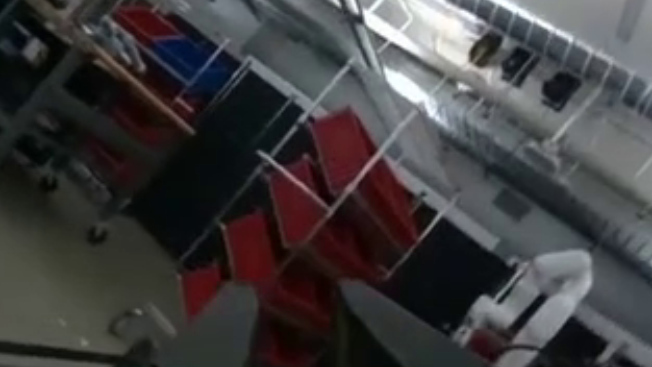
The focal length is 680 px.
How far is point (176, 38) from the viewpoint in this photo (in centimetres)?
439.5

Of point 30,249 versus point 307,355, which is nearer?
point 30,249

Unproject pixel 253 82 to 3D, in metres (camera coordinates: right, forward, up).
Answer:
(-0.493, 4.447, 0.666)

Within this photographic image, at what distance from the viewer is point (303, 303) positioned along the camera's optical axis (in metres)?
3.111

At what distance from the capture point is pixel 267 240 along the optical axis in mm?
2930

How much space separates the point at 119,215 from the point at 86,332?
159.1 cm

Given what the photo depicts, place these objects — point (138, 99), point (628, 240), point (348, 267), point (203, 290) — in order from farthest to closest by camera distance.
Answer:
point (628, 240)
point (138, 99)
point (348, 267)
point (203, 290)

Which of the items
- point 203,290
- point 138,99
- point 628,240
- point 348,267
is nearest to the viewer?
point 203,290

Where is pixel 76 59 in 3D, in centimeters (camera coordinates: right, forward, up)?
(-124.7, 323.9, 61.9)

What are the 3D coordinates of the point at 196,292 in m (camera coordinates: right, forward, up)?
(-0.576, 2.928, -0.483)

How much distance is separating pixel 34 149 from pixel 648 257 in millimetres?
3504

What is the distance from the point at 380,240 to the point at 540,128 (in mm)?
1135

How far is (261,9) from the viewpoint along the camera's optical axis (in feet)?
15.138

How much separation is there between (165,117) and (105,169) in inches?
18.99

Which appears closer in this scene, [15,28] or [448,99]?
[15,28]

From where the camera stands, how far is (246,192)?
10.386 feet

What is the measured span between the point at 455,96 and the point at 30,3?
2491 millimetres

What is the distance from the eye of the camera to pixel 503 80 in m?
3.914

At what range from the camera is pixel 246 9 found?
4.648 m

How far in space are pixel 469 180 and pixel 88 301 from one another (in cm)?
245.7

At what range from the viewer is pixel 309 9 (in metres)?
4.407

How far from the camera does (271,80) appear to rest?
442.1 centimetres

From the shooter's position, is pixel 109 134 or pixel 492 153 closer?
pixel 109 134
